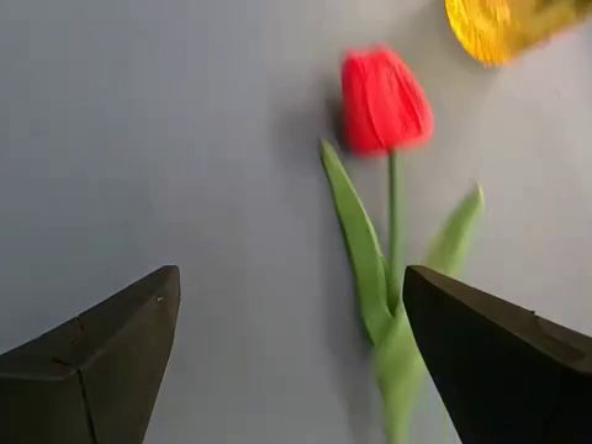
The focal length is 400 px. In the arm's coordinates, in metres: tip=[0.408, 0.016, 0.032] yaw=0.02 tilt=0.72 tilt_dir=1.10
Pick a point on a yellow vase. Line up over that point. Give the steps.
Yellow vase: pixel (501, 26)
Going straight down, the gripper lands at: (247, 295)
Offset right in the picture ≈ 0.138 m
Offset up in the picture ≈ 0.147 m
Picture right, in the arm's axes = (cos(yaw), sin(yaw)) = (cos(0.02), sin(0.02)) = (1.000, 0.020)
Picture up, in the arm's axes = (-sin(yaw), cos(yaw)) = (-0.020, 1.000)
Move = offset right · picture right + offset up · picture up = 0.138 · (1.000, 0.020) + 0.147 · (-0.020, 1.000) = (0.135, 0.150) m
New position = tip + move = (0.408, 0.016) + (0.135, 0.150) = (0.543, 0.166) m
Length of the move = √(0.135² + 0.150²) = 0.202 m
Lined up to begin with (within 0.02 m)? 0.202 ≥ 0.02, so no
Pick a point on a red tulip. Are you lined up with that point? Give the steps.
Red tulip: pixel (387, 116)
Going straight down, the gripper lands at: (247, 295)
Offset right in the picture ≈ 0.049 m
Offset up in the picture ≈ 0.070 m
Picture right, in the arm's axes = (cos(yaw), sin(yaw)) = (cos(0.02), sin(0.02)) = (1.000, 0.020)
Picture up, in the arm's axes = (-sin(yaw), cos(yaw)) = (-0.020, 1.000)
Move = offset right · picture right + offset up · picture up = 0.049 · (1.000, 0.020) + 0.070 · (-0.020, 1.000) = (0.048, 0.071) m
New position = tip + move = (0.408, 0.016) + (0.048, 0.071) = (0.456, 0.087) m
Length of the move = √(0.048² + 0.071²) = 0.086 m
Lined up (within 0.02 m)? 0.086 ≥ 0.02, so no
